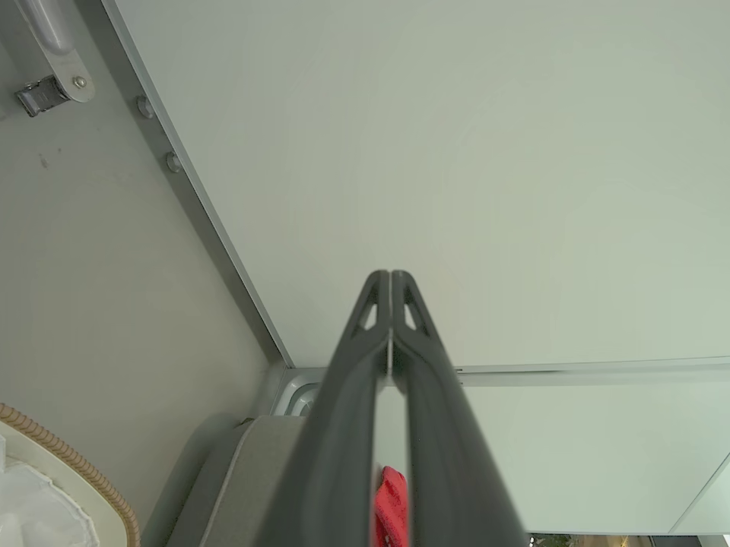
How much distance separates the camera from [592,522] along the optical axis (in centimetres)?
132.6

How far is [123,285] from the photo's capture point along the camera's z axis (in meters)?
0.595

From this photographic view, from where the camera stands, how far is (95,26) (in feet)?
1.816

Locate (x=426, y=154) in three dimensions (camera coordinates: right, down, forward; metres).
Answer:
(0.097, -0.188, 0.573)

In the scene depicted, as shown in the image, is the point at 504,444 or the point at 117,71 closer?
the point at 117,71

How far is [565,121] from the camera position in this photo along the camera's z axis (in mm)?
506

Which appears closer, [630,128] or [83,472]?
[83,472]

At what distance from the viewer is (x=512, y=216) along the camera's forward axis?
620 mm

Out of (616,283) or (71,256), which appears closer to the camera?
(71,256)

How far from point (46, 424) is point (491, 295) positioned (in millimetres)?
729

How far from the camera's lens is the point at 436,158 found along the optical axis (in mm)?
574

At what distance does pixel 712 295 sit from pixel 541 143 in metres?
0.462

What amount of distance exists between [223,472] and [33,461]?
1.126 ft

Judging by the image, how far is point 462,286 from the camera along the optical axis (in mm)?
735

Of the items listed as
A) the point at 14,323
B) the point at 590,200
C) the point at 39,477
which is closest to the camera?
the point at 39,477

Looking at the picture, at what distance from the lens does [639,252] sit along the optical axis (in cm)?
61.7

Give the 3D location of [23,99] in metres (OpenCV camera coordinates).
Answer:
(-0.398, -0.203, 0.417)

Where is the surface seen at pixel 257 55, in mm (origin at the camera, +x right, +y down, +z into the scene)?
(-153, -312, 516)

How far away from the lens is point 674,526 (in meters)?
1.240

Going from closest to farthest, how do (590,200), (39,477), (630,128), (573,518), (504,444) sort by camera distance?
(39,477)
(630,128)
(590,200)
(504,444)
(573,518)

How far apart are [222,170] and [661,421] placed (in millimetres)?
1170

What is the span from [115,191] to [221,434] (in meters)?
0.531

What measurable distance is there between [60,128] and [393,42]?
0.475 meters
